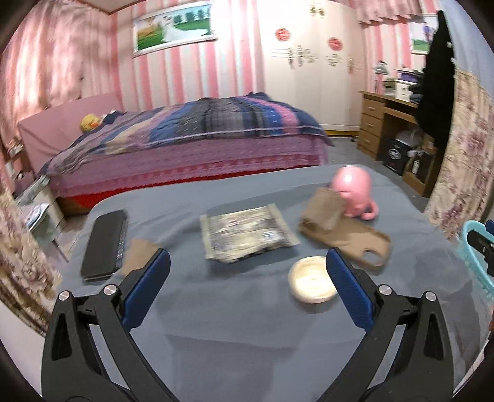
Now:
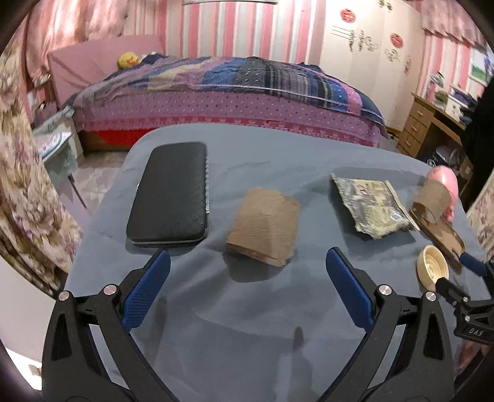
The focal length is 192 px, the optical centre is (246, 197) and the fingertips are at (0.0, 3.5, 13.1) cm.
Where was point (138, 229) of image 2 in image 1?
[86, 271]
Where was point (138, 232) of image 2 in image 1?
[87, 273]
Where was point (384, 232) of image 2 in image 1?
[241, 254]
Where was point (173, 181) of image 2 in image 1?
[104, 240]
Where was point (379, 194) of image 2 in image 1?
[254, 220]
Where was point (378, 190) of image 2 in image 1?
[256, 216]
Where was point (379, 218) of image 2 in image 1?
[242, 243]
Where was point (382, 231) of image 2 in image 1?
[237, 254]
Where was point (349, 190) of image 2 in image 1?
[217, 225]
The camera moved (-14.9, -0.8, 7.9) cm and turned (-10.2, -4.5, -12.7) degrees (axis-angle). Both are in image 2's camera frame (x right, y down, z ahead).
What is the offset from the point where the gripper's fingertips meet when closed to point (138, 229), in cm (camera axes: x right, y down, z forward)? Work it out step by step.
Same point in image 1: (86, 271)
Lens distortion: too large to triangulate
Depth ≈ 15.5 cm
Right of the camera ≈ -10.0 cm
Down from the camera ≈ 3.0 cm
From the fingertips = (right, down, depth) − fingertips = (-10.0, 3.0, 15.5) − (0.0, 3.5, 13.1) = (-10.0, -0.5, 2.4) cm
Would the fingertips close on that exact spot? no
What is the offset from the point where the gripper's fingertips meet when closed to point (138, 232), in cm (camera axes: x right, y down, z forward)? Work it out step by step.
Same point in image 1: (87, 273)
Lens distortion: too large to triangulate
Depth ≈ 15.3 cm
Right of the camera ≈ -10.0 cm
Down from the camera ≈ 3.2 cm
From the fingertips = (right, down, depth) − fingertips = (-10.0, 3.2, 15.3) − (0.0, 3.5, 13.1) = (-10.0, -0.3, 2.2) cm
Would the fingertips close on that exact spot? no
